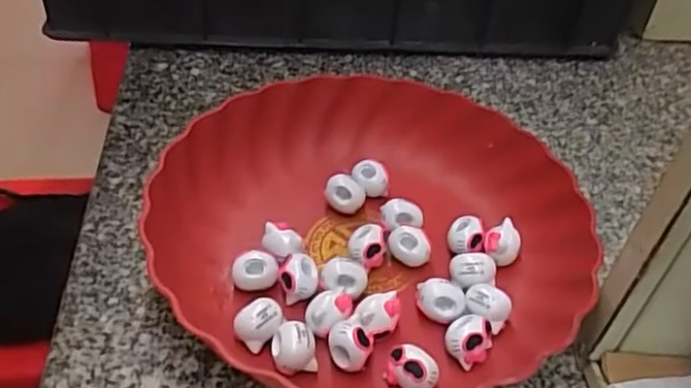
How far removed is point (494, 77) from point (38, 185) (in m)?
0.548

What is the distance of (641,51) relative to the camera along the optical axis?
62.5cm

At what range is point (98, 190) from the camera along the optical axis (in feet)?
1.363

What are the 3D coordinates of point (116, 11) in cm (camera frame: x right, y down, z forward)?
(-20.1, -16.1, 56.7)

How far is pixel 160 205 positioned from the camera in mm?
358

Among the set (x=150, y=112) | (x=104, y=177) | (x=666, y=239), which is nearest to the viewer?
(x=666, y=239)

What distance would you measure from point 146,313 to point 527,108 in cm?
34.4

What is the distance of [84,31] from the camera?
534 millimetres

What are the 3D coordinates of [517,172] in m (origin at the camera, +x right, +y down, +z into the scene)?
(0.111, -0.014, 0.415)

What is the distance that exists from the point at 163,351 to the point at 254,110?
0.556 ft

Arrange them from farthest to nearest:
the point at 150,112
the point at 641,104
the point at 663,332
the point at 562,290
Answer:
the point at 641,104, the point at 150,112, the point at 562,290, the point at 663,332

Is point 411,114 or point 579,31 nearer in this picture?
point 411,114

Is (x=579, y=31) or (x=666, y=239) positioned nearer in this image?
(x=666, y=239)

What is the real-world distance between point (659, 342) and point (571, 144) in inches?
8.32

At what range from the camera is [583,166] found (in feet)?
1.575

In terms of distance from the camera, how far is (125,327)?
340mm

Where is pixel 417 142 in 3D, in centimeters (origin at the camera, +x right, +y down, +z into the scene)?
(5.1, -3.6, 45.0)

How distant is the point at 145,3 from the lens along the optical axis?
0.563 meters

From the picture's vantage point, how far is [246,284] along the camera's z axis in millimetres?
351

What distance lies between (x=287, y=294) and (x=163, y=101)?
22.2 cm

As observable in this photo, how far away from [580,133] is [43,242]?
0.492m

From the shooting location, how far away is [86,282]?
360 mm

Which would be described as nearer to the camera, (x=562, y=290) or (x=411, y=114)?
(x=562, y=290)
